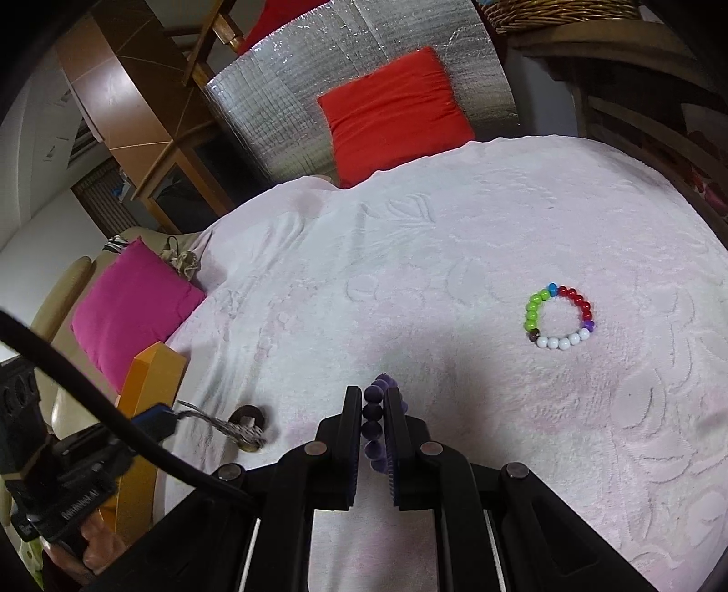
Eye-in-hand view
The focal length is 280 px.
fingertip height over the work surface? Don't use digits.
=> eight centimetres
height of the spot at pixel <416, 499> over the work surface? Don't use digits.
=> ten centimetres
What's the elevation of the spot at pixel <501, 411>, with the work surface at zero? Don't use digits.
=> zero centimetres
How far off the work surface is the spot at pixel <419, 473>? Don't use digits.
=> ten centimetres
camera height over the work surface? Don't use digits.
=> nineteen centimetres
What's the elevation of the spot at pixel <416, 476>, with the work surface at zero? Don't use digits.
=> ten centimetres
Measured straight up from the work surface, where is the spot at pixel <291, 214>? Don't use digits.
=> two centimetres
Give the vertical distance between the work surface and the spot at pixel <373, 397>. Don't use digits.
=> eight centimetres
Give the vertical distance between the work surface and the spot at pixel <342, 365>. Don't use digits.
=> zero centimetres
